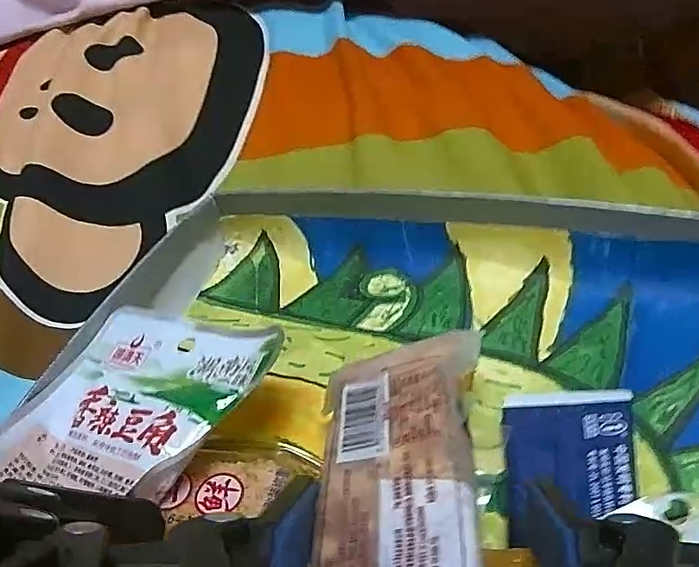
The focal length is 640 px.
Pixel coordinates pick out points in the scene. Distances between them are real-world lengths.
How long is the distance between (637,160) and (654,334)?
122 mm

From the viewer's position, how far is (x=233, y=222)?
0.323 metres

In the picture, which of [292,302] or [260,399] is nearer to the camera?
[260,399]

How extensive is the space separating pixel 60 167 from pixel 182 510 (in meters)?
0.243

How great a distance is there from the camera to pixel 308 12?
0.426m

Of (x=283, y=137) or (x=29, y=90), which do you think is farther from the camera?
(x=29, y=90)

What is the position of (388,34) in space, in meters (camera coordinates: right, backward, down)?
(0.022, -0.396, -0.162)

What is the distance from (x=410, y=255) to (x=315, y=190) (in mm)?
55

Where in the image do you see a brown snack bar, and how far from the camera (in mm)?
(395, 500), 115 mm

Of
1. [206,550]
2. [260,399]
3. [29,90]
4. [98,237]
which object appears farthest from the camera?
[29,90]

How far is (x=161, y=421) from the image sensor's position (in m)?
0.203

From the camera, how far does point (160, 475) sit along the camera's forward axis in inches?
7.45

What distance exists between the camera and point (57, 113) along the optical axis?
1.220ft

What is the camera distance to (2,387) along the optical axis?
0.260 meters

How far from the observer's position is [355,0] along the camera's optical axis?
43.3 centimetres

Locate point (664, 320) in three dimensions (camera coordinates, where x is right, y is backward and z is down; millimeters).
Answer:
(123, -231, 13)

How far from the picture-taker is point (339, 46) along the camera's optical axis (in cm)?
38.5

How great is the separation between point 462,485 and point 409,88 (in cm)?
27.9

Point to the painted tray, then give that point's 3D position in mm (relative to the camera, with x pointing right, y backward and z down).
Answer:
[589, 223], at (99, -254, -26)
